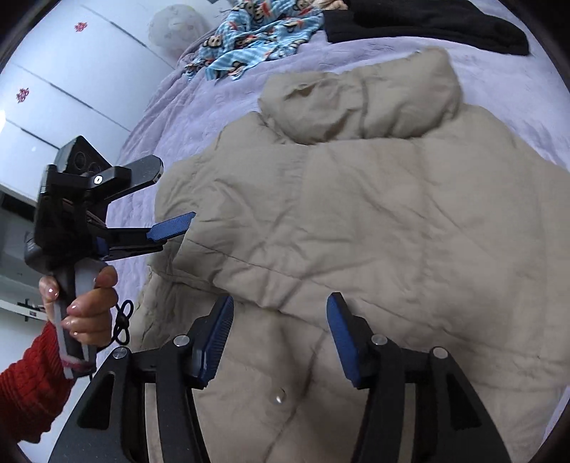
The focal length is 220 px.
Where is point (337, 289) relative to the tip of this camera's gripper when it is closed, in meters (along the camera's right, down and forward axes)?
(0.039, -0.005, 0.015)

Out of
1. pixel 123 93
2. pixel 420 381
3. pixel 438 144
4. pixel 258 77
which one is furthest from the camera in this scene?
pixel 123 93

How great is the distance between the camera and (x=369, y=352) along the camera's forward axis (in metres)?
0.073

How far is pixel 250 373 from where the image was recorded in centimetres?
16.7

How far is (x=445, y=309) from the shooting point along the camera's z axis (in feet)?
0.333

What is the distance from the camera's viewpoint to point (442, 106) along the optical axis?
11.2cm

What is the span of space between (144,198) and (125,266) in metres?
0.166

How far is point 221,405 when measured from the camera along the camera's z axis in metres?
0.162

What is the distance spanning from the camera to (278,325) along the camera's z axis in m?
0.167

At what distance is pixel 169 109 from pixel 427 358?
81.6cm

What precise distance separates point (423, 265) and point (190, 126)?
0.533 meters

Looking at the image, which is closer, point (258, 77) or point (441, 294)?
point (441, 294)

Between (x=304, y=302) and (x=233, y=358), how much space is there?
93 millimetres

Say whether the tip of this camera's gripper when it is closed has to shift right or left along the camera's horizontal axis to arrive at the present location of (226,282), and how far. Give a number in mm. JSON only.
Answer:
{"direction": "left", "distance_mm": 45}

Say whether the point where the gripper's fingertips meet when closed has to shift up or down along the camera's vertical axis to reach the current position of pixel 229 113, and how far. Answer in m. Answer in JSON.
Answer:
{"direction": "up", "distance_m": 0.282}

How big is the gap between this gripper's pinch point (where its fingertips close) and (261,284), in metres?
0.038

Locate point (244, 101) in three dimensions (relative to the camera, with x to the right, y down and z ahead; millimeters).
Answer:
(-64, -258, 338)

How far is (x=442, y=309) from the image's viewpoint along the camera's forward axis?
0.337ft

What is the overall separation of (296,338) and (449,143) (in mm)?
196

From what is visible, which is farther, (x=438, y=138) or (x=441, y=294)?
(x=438, y=138)

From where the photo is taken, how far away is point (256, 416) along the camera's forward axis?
14.8 cm

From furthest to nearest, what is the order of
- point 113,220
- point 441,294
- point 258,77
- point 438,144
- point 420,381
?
point 113,220, point 258,77, point 438,144, point 441,294, point 420,381

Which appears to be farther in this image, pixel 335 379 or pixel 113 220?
pixel 113 220

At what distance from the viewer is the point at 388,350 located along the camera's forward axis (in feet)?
0.224

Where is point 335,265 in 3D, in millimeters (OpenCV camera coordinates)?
(39, 16, 150)

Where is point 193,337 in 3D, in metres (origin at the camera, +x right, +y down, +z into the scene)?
(-0.036, 0.040, 0.081)
